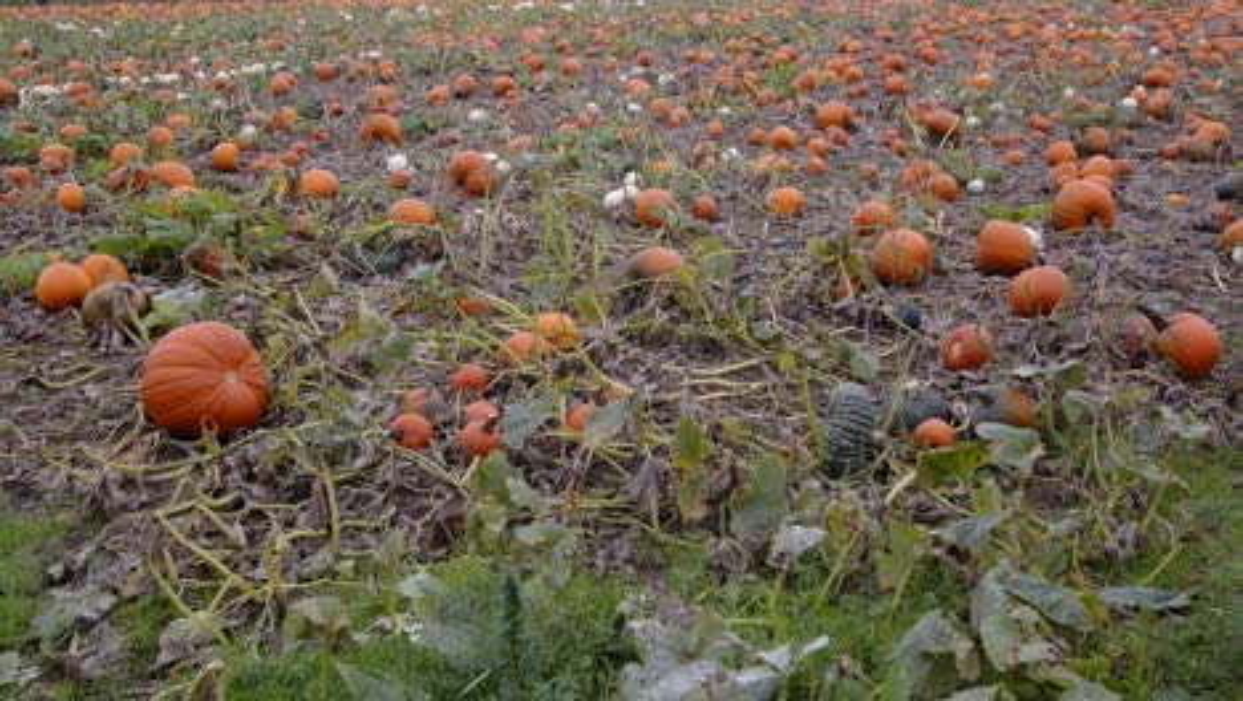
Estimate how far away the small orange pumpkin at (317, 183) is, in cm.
582.0
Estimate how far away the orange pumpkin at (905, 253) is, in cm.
478.5
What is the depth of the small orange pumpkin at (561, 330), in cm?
408.6
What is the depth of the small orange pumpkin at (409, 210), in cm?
523.8
